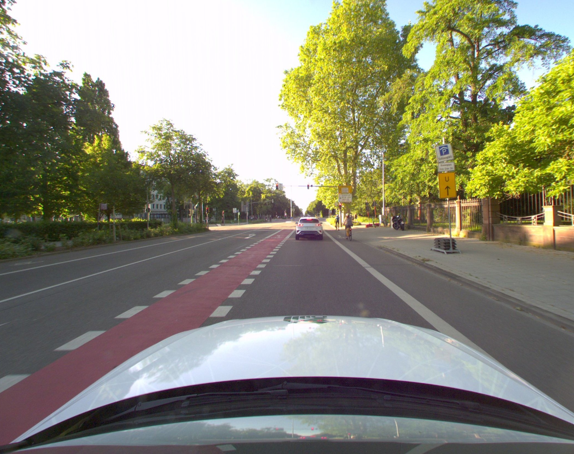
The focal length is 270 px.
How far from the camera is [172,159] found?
1063 inches

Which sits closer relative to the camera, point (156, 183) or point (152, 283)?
point (152, 283)

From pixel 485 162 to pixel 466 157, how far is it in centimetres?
610

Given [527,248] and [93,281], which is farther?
[527,248]

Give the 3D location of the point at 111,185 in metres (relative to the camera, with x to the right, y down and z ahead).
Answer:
(-11.60, -2.75, 18.37)

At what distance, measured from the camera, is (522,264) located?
6678 millimetres

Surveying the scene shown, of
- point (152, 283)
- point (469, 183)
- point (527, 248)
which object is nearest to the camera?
point (152, 283)

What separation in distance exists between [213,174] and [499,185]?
92.9 feet

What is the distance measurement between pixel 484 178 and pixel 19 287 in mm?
14357

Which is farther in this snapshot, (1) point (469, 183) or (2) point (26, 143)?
(2) point (26, 143)

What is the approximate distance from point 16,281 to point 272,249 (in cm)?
823

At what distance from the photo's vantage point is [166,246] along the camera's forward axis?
15745 millimetres

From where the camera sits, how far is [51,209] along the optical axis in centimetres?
2546

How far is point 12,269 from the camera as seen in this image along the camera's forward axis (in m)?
9.69

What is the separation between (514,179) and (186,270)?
11.4m

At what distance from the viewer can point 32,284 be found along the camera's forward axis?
708 centimetres

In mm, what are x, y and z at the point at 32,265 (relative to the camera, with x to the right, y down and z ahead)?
(-9342, 1385, 10495)

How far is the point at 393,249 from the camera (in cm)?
1094

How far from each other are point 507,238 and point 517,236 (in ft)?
1.98

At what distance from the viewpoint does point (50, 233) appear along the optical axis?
2078 cm

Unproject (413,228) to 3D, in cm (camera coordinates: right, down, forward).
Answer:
(1018, 13, 2088)

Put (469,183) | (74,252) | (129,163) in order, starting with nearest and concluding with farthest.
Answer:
(469,183)
(74,252)
(129,163)

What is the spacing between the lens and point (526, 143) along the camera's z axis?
29.2ft
